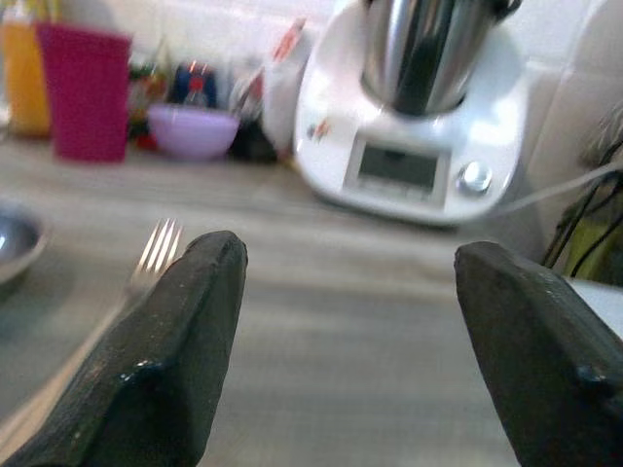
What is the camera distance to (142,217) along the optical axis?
1.219ft

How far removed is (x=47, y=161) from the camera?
1.618ft

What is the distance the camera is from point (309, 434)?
0.174 m

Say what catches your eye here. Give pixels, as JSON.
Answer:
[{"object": "fork", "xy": [147, 268]}]

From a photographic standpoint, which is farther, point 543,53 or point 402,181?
point 543,53

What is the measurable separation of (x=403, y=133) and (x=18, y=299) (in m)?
0.437

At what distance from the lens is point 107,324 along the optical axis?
0.716ft

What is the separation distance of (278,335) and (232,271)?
0.163 metres

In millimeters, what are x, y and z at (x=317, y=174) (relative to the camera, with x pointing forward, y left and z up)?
(490, -8, 65)

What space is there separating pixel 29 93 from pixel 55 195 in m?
0.251

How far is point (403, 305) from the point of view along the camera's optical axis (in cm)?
30.1

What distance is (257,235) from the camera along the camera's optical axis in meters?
0.378

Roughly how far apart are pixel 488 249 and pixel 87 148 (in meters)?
0.533

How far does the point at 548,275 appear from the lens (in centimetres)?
7.5

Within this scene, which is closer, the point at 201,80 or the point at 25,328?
the point at 25,328

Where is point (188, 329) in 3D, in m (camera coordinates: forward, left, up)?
(0.060, 0.019, -0.016)

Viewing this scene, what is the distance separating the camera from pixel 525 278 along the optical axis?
0.246 ft

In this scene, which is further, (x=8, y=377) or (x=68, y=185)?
(x=68, y=185)
